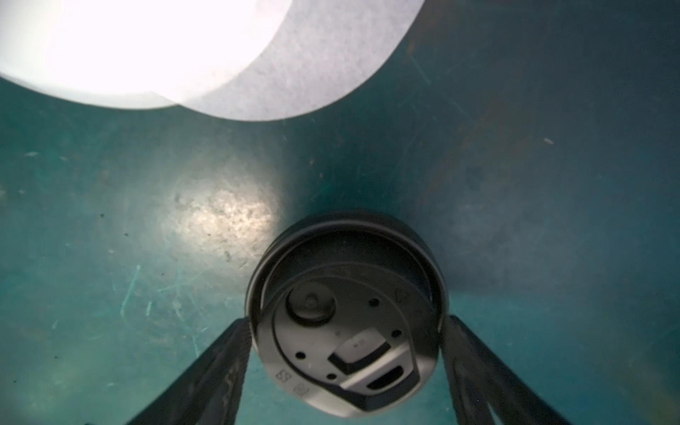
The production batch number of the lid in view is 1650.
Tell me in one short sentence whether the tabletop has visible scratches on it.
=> Yes, the tabletop has visible scratches.
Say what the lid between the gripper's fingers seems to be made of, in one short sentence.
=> It seems to be made of plastic.
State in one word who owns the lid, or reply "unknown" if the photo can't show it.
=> Unknown
please estimate depth for the surface at x=196, y=391
Round it. Write numbers in words.
=> Six centimetres.
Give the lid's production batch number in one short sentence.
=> The lid's production batch number is 1650.
